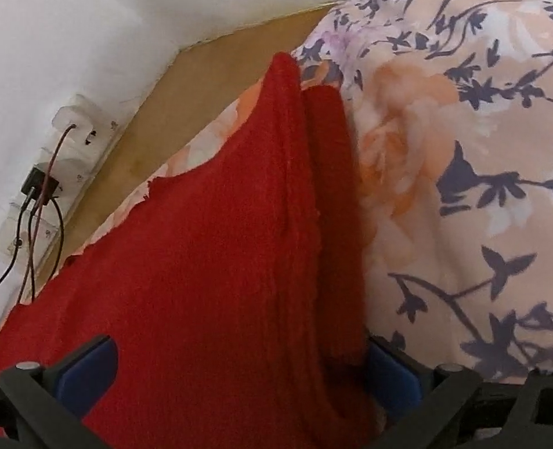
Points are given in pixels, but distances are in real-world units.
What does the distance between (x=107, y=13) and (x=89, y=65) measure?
8.6cm

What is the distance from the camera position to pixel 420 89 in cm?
18.7

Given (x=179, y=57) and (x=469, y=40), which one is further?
(x=179, y=57)

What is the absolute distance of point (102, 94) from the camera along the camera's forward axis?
0.59 m

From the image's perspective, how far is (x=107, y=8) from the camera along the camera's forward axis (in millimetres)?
562

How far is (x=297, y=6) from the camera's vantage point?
0.38 metres

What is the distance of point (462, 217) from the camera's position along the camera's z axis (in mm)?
146

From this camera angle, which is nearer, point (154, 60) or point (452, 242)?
point (452, 242)

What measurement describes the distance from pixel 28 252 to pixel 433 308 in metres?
0.60

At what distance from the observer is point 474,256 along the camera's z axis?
0.14 metres

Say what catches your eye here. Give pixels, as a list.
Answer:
- sweater (215, 283)

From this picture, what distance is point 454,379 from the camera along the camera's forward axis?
0.09 m

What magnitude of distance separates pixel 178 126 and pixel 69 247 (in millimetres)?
218

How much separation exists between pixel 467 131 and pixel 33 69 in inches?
23.37

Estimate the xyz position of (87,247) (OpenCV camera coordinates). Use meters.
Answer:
(-0.196, 0.023, 0.423)

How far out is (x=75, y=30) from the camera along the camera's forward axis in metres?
0.55

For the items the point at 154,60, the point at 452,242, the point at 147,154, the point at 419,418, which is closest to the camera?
the point at 419,418

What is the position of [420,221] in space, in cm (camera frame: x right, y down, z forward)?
(5.6, -0.2, 16.3)
